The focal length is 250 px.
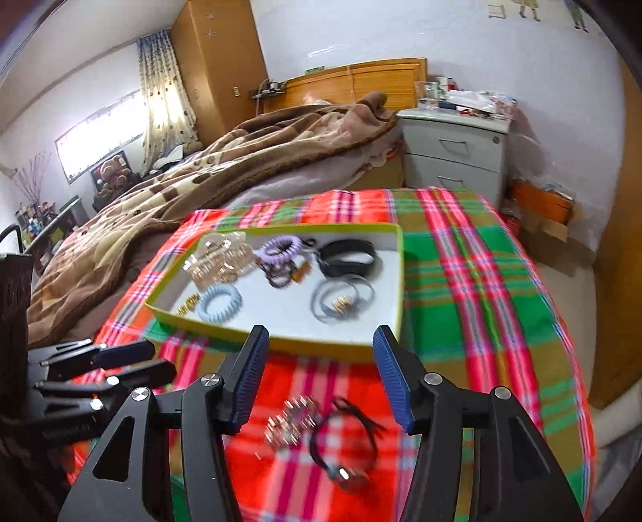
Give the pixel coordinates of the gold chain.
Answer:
(291, 422)

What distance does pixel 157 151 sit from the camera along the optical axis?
6.217 ft

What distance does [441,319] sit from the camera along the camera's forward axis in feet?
0.643

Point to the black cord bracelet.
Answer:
(345, 445)

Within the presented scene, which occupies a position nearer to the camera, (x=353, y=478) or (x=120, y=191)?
(x=353, y=478)

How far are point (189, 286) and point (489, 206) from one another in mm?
460

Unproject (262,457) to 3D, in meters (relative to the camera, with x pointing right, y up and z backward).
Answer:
(-0.041, -0.135, -0.136)

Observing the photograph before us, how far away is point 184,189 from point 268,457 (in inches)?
36.28

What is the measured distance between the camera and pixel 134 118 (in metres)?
1.615

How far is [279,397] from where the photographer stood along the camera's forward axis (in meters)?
0.173

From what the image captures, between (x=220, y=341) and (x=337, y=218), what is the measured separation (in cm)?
22.0

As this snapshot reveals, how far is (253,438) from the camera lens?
14.9 cm

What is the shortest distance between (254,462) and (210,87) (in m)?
2.221

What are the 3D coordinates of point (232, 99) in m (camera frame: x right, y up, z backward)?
(-0.715, 1.398, -1.594)

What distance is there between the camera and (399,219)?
1.053 feet

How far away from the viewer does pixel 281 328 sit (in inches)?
8.78

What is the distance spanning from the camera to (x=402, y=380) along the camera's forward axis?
76 mm

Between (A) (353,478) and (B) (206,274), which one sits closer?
(A) (353,478)

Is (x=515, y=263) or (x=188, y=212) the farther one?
(x=188, y=212)
